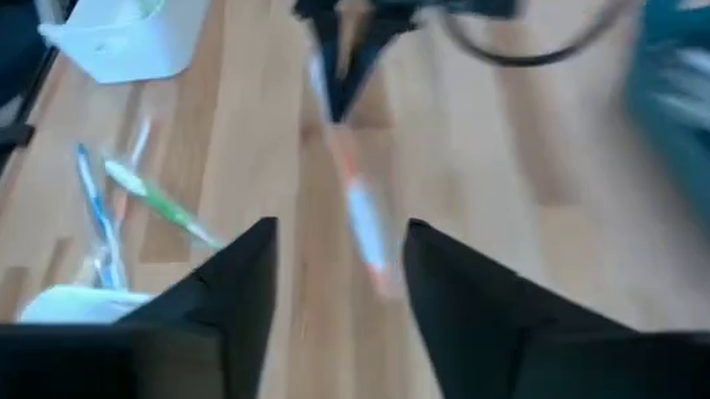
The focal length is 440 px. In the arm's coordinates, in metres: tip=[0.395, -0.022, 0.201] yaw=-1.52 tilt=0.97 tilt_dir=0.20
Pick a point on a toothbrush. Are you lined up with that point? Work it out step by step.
Toothbrush: pixel (142, 188)
Spot straight below the gripper: (385, 373)
Gap right in the image: about -0.197 m
Gap up in the image: about 0.153 m
Image right, in the arm's axes = (cos(yaw), sin(yaw)) = (cos(-1.52), sin(-1.52)) = (0.051, -0.999)
Image up, in the arm's axes = (-sin(yaw), cos(yaw)) = (0.999, 0.051)
Move = gap right * image right + gap up * image up = -0.197 * (0.051, -0.999) + 0.153 * (0.999, 0.051) = (0.143, 0.205) m
New position = tip + move = (0.395, -0.022) + (0.143, 0.205) = (0.538, 0.183) m
Length of the move = sqrt(0.143^2 + 0.205^2) = 0.250 m
Lined up (within 0.02 m)? 0.250 >= 0.02, so no
